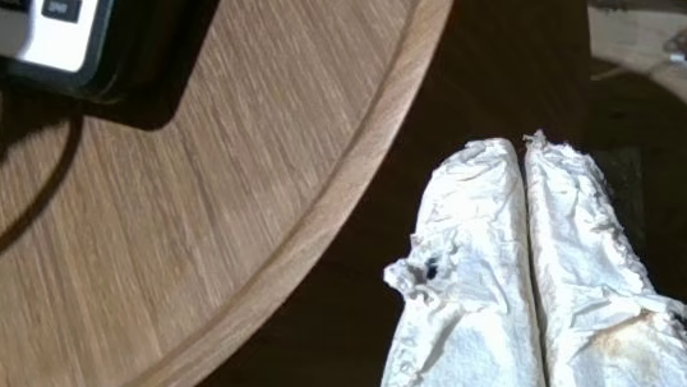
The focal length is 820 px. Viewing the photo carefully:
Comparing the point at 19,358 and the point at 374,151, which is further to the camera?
the point at 19,358

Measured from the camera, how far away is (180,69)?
28.4 cm

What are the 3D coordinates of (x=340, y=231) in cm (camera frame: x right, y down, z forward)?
(0.0, 1.1, 23.0)

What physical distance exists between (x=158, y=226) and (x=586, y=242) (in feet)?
0.647

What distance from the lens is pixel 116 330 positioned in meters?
0.267

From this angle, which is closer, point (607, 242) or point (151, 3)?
point (607, 242)

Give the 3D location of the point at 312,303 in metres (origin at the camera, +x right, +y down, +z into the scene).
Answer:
(-0.008, 0.032, 0.241)

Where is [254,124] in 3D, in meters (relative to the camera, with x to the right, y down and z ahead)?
(-0.027, -0.021, 0.264)

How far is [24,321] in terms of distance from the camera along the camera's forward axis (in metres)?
0.288

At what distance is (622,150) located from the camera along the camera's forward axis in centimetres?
80.7

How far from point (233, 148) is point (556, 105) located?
131mm

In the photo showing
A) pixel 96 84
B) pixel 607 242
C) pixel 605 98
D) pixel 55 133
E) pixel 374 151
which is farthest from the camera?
pixel 605 98

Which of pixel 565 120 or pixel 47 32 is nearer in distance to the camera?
pixel 47 32

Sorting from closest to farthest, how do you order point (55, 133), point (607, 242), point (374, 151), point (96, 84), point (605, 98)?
point (607, 242) < point (374, 151) < point (96, 84) < point (55, 133) < point (605, 98)

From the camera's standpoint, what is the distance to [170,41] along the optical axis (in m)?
0.281

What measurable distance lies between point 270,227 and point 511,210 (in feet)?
0.515

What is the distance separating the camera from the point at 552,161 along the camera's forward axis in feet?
0.349

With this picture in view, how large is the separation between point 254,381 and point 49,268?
8.5 cm

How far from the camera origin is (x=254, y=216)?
0.830 ft

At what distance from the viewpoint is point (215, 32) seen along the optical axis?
28.2cm

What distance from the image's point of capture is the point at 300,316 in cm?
24.2

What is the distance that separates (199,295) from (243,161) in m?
0.043

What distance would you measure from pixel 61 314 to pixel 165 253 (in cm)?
4.4
